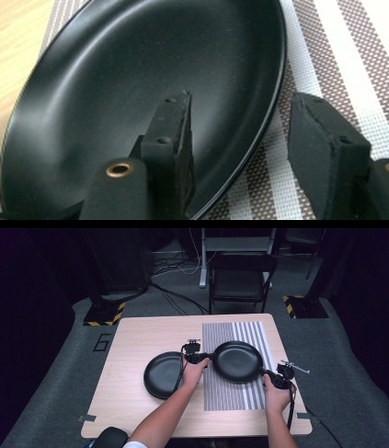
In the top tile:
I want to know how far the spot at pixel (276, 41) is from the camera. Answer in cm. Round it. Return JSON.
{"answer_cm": 15}
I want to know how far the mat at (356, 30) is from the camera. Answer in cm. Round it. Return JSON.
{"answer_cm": 16}
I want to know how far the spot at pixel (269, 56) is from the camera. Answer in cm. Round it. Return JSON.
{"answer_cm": 16}
